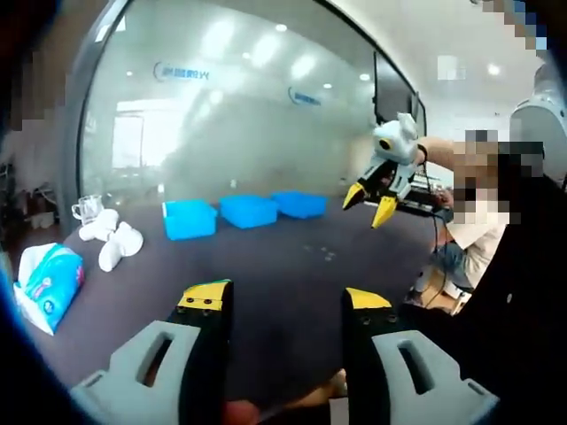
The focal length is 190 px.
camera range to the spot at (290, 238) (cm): 40.1
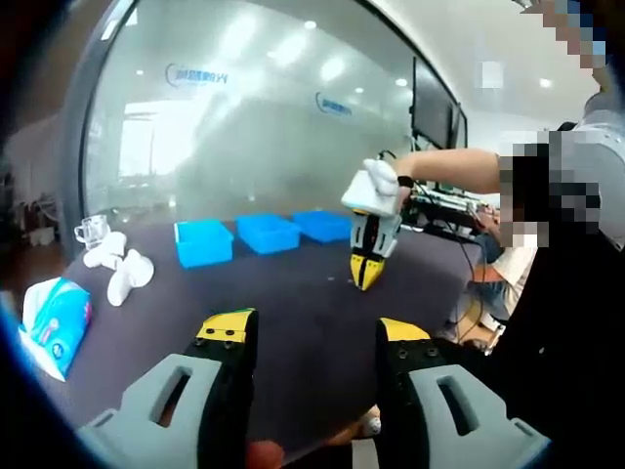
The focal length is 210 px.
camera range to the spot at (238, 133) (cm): 64.8
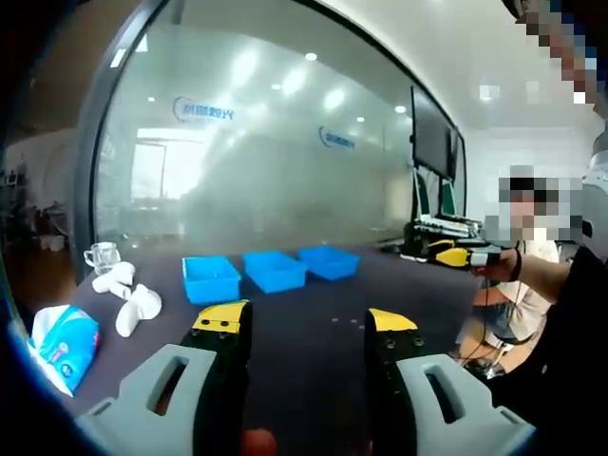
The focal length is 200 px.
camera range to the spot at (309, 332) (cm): 29.2
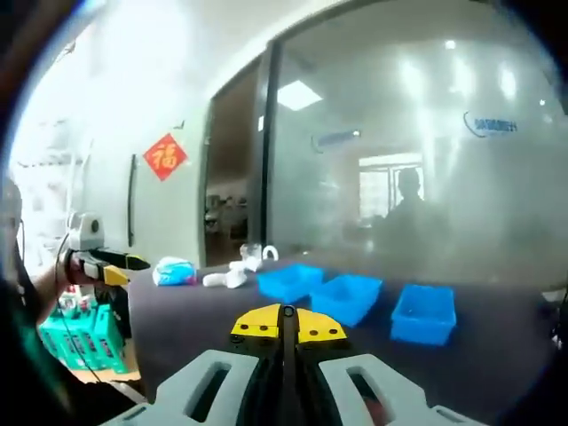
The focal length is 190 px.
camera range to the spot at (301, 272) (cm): 57.5
